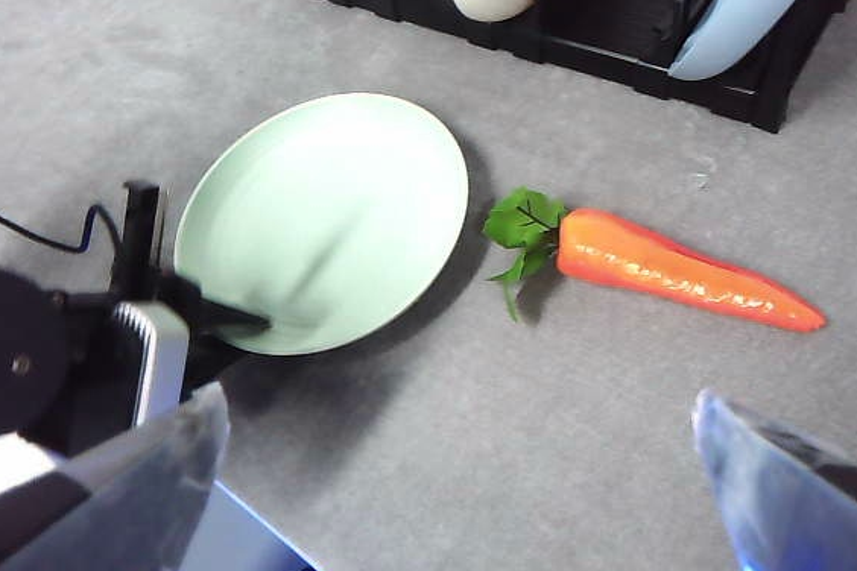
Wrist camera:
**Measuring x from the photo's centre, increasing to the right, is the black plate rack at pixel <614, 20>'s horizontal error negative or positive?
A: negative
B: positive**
B: positive

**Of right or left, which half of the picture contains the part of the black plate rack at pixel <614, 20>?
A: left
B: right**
B: right

